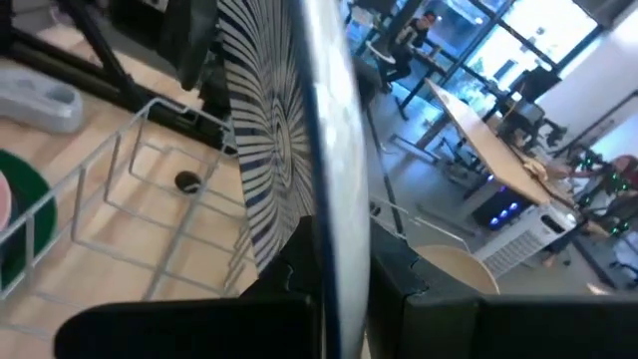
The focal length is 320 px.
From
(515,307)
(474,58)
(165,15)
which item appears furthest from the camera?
(474,58)

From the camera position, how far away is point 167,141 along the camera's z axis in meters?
0.601

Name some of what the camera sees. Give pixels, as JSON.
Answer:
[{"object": "long desk", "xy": [487, 130]}]

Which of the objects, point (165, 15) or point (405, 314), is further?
point (165, 15)

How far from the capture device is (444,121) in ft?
12.158

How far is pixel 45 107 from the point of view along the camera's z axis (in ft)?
1.541

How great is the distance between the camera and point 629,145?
10.680ft

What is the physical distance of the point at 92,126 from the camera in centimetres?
53.1

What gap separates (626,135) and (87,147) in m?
4.472

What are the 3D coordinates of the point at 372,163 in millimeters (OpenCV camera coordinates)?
(510, -128, 3013)

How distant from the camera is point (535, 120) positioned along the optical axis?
3.493m

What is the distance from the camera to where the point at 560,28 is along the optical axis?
13.580 feet

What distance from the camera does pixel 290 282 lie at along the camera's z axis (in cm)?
6.5

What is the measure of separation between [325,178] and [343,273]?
20 mm

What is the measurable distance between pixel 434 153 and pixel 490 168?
1722 mm

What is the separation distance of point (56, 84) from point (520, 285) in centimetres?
324.8

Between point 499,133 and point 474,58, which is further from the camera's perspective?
point 474,58

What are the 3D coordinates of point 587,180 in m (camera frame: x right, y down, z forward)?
(2.507, 0.039, 2.976)
